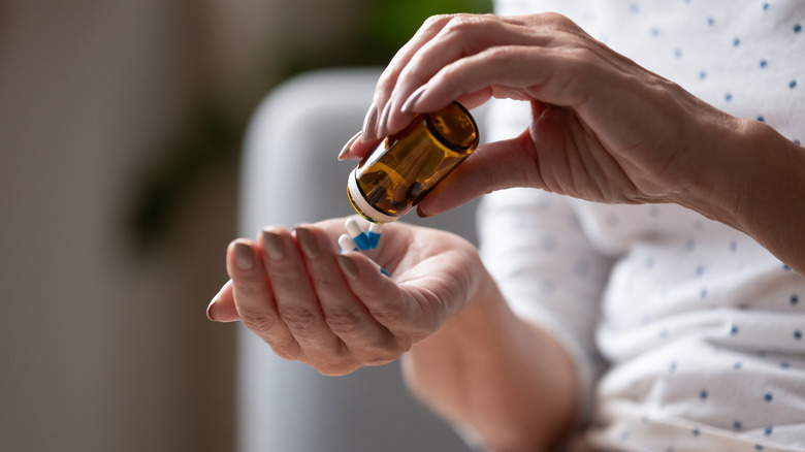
Query: Next: overall length of the amber pill bottle @ (411, 163).
a. 0.13 m b. 0.26 m c. 0.04 m d. 0.07 m
Result: d
Query: the amber pill bottle @ (411, 163), width
a. 0.01 m b. 0.02 m c. 0.05 m d. 0.03 m
Result: d
Query: Quick one: depth of the amber pill bottle @ (411, 163)?
a. 0.51 m b. 0.23 m
Result: a
